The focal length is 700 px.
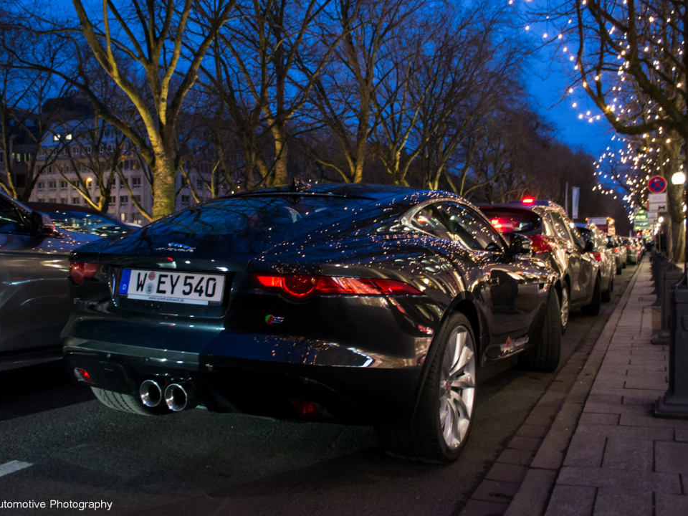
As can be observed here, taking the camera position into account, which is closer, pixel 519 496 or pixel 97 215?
pixel 519 496

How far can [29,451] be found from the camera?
3.69 metres

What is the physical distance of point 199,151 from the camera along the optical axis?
34.6 metres

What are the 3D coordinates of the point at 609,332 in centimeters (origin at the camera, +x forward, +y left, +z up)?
(853, -325, -91)

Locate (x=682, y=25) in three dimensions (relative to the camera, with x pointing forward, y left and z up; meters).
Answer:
(17.16, -8.37, 5.75)

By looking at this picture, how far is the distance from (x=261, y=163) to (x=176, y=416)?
18786mm

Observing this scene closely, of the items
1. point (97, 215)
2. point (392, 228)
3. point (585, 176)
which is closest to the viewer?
point (392, 228)

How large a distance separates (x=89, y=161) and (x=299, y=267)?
32.7 metres

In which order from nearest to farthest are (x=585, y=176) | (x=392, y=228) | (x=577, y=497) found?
(x=577, y=497) → (x=392, y=228) → (x=585, y=176)

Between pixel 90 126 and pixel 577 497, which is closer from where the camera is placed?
pixel 577 497

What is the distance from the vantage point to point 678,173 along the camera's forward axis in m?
22.0

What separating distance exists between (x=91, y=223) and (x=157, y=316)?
7.38 meters

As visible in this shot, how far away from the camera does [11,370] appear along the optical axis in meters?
4.42

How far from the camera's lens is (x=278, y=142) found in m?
21.4

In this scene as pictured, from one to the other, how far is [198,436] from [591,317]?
315 inches

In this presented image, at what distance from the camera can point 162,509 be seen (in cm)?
296

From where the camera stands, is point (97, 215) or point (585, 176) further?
point (585, 176)

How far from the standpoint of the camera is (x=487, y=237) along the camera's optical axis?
15.5 ft

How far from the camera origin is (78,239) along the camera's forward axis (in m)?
5.09

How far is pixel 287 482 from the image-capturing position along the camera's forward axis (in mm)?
3288

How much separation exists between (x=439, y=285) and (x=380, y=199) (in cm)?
73

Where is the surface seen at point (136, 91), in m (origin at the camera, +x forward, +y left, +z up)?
(13.78, 4.03, 3.24)

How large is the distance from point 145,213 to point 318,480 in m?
25.8
